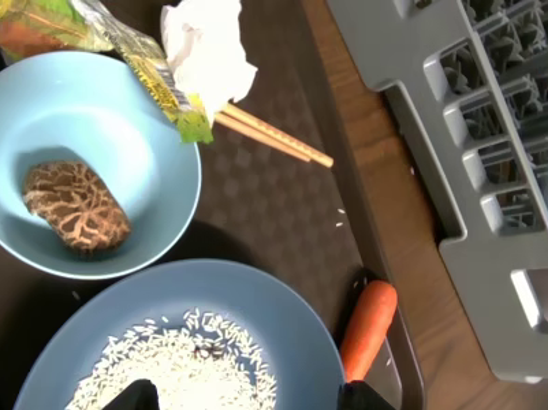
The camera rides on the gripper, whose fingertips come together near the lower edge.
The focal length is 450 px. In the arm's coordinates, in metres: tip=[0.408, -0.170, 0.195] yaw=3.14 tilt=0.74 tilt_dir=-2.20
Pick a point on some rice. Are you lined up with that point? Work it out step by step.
Rice: at (198, 357)
Going straight down, the gripper lands at: (98, 338)
Gap right in the picture ≈ 0.065 m
Gap up in the picture ≈ -0.014 m
Picture right, in the arm's axes = (cos(yaw), sin(yaw)) = (cos(3.14), sin(3.14)) = (-1.000, 0.002)
Picture up, in the arm's axes = (-sin(yaw), cos(yaw)) = (-0.002, -1.000)
Move = gap right × picture right + gap up × picture up = 0.065 × (-1.000, 0.002) + (-0.014) × (-0.002, -1.000) = (-0.065, 0.014) m
Target = tip + move = (0.408, -0.170) + (-0.065, 0.014) = (0.343, -0.156) m
Length of the move = √((-0.065)² + 0.014²) = 0.066 m
Lined up (within 0.02 m)? 0.066 ≥ 0.02, so no
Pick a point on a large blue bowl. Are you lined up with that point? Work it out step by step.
Large blue bowl: at (64, 107)
Going straight down, the gripper lands at: (98, 338)
Gap right in the picture ≈ -0.027 m
Gap up in the picture ≈ 0.132 m
Picture right, in the arm's axes = (cos(yaw), sin(yaw)) = (cos(3.14), sin(3.14)) = (-1.000, 0.002)
Picture up, in the arm's axes = (-sin(yaw), cos(yaw)) = (-0.002, -1.000)
Move = gap right × picture right + gap up × picture up = -0.027 × (-1.000, 0.002) + 0.132 × (-0.002, -1.000) = (0.027, -0.132) m
Target = tip + move = (0.408, -0.170) + (0.027, -0.132) = (0.435, -0.302) m
Length of the move = √(0.027² + (-0.132)²) = 0.135 m
Lined up (within 0.02 m)? 0.135 ≥ 0.02, so no
